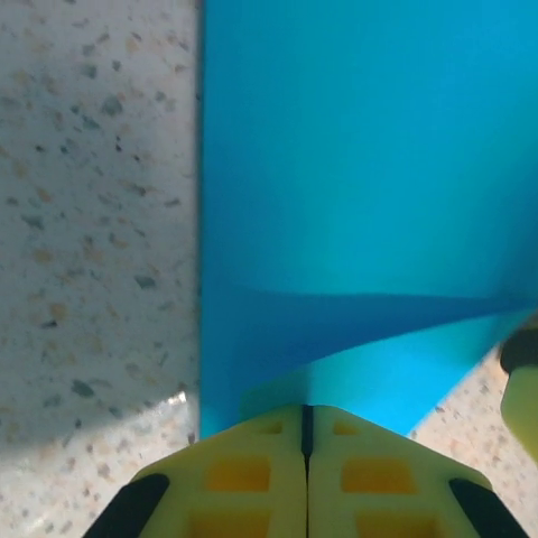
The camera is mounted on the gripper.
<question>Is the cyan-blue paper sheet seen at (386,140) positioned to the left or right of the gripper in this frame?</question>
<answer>Right</answer>
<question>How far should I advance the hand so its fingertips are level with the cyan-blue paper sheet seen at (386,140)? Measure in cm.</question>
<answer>4.2 cm</answer>
